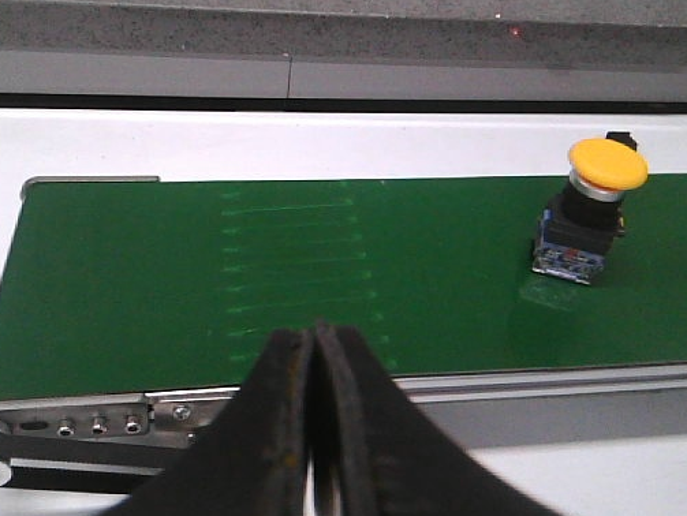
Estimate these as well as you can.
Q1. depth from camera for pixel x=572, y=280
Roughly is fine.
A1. Around 38 cm.

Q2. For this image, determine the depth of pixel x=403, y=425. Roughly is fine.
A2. Roughly 9 cm.

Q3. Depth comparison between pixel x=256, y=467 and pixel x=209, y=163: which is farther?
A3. pixel x=209, y=163

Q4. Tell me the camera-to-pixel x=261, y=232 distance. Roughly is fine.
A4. Roughly 38 cm.

